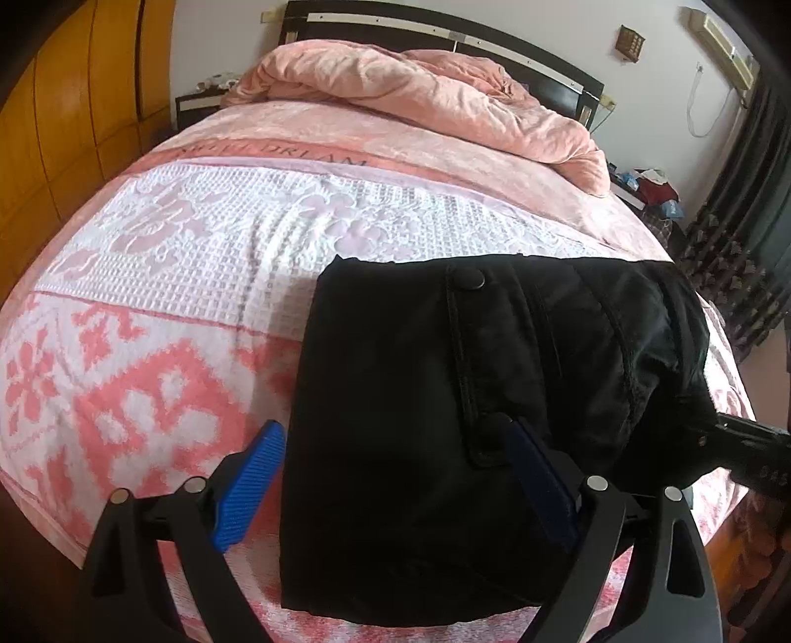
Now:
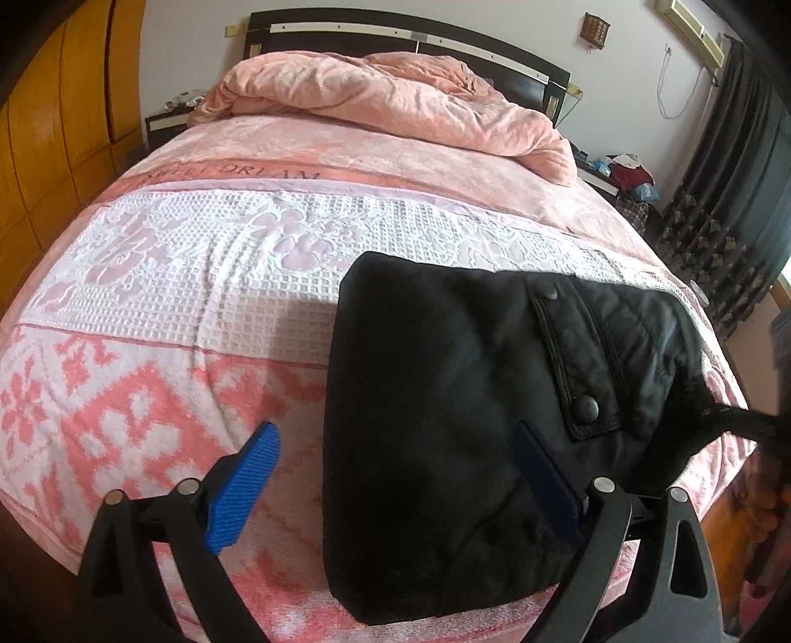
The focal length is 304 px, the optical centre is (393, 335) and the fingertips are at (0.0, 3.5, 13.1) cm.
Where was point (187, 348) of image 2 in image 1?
[230, 327]
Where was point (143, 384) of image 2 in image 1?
[175, 363]
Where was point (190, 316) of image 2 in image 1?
[233, 293]
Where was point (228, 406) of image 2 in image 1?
[279, 395]
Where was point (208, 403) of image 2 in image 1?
[255, 389]
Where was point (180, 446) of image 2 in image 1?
[219, 436]
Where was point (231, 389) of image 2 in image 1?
[282, 375]
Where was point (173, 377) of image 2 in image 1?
[213, 358]
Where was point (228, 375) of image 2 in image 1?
[278, 359]
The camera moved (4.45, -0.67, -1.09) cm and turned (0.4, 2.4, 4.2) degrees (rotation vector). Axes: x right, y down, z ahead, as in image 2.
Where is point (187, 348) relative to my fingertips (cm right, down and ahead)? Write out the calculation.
In image 1: (230, 327)
Lens distortion: too large to triangulate
Depth ≈ 23.6 cm
Right of the camera ≈ -19.3 cm
Down from the camera ≈ 1.2 cm
From the fingertips = (right, down, depth) − fingertips = (-19.3, 1.2, 23.6) − (0.0, 3.5, 13.1) = (-19.3, -2.3, 10.5) cm
Would closing now pinch that exact spot? no
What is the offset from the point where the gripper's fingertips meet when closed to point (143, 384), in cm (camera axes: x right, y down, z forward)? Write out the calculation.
In image 1: (175, 363)
Lens distortion: too large to triangulate
Depth ≈ 20.3 cm
Right of the camera ≈ -22.7 cm
Down from the camera ≈ 4.4 cm
From the fingertips = (right, down, depth) − fingertips = (-22.7, 4.4, 20.3) − (0.0, 3.5, 13.1) = (-22.7, 0.9, 7.2) cm
Would closing now pinch that exact spot? no
